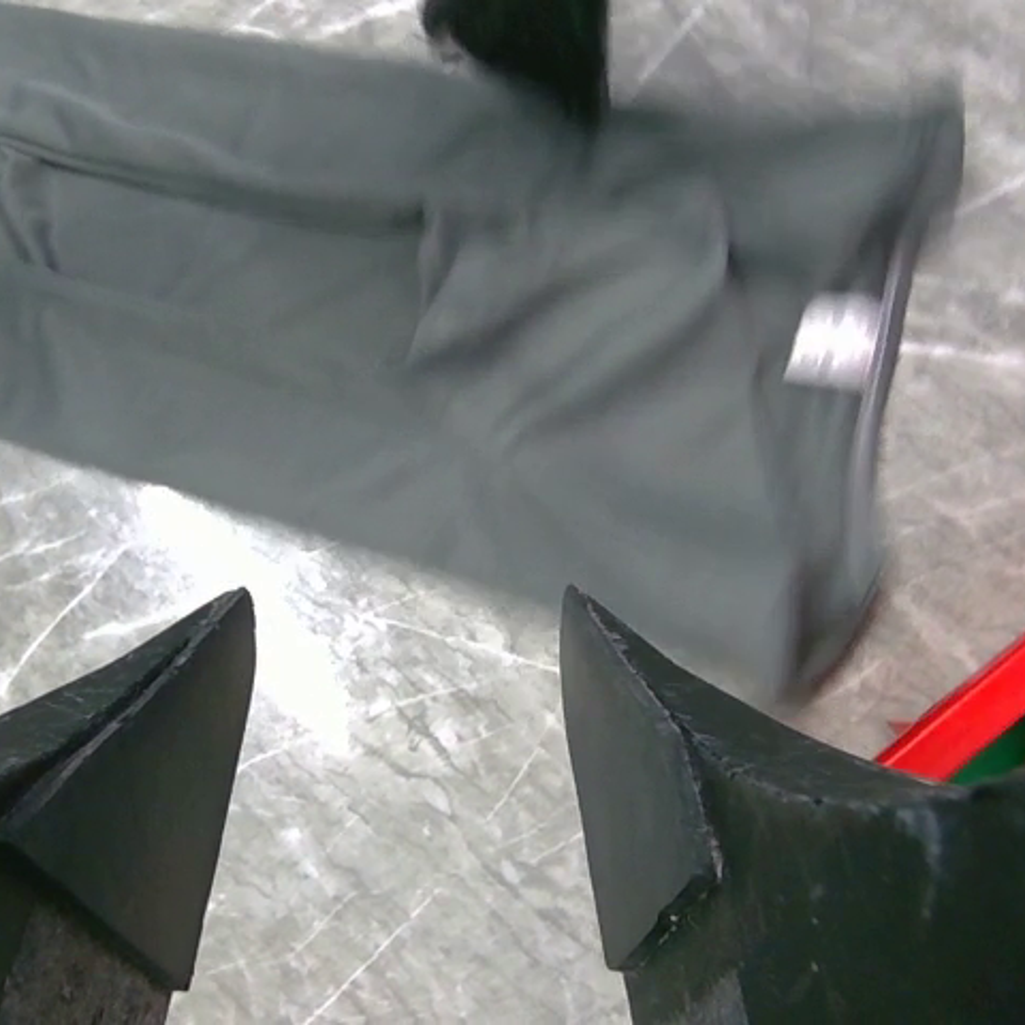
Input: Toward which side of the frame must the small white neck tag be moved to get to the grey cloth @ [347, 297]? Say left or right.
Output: left
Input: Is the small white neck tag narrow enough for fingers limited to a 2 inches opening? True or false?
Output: true
